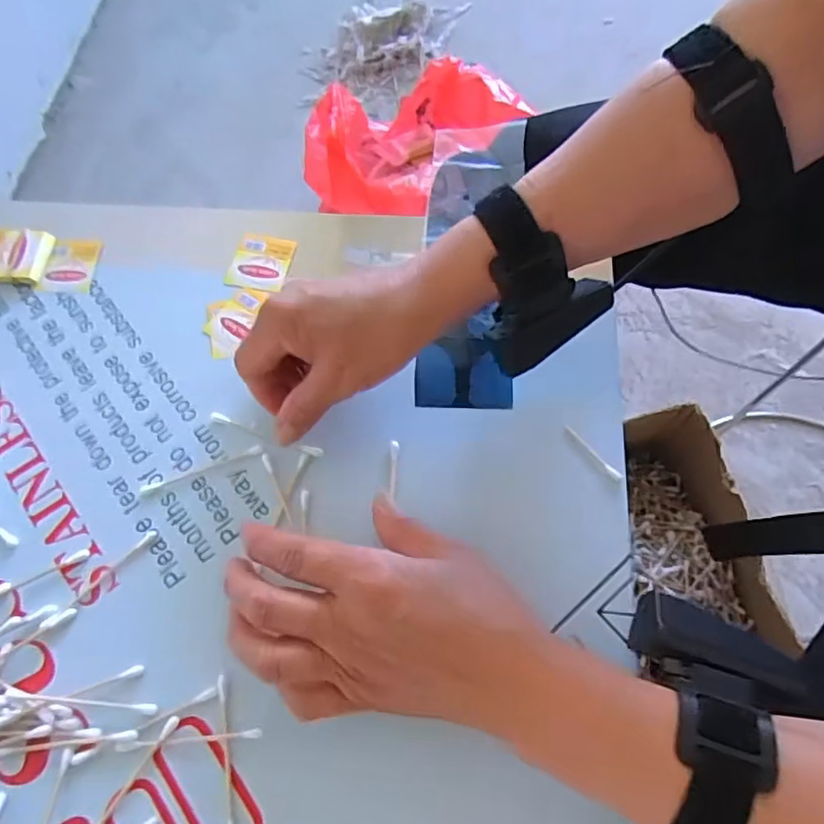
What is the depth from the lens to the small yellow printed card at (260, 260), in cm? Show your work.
Edge pixels: (232, 258), (290, 267)
True size across the line of sight ~ 4.0 cm
Apparent size = sqrt((290 - 232)**2 + (267 - 258)**2) = 59 px
Focal length ~ 600 px
Distance from the camera = focal length * true size / apparent size = 600 * 4.0 / 59 = 40.7 cm
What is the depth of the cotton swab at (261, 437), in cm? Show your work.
Edge pixels: (210, 417), (322, 456)
True size across the line of sight ~ 7.1 cm
Apparent size = sqrt((322 - 210)**2 + (456 - 417)**2) = 119 px
Distance from the camera = focal length * true size / apparent size = 600 * 7.1 / 119 = 35.8 cm
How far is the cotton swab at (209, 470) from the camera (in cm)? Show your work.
Edge pixels: (139, 494), (263, 449)
True size across the line of sight ~ 7.7 cm
Apparent size = sqrt((263 - 139)**2 + (494 - 449)**2) = 132 px
Distance from the camera = focal length * true size / apparent size = 600 * 7.7 / 132 = 35.0 cm
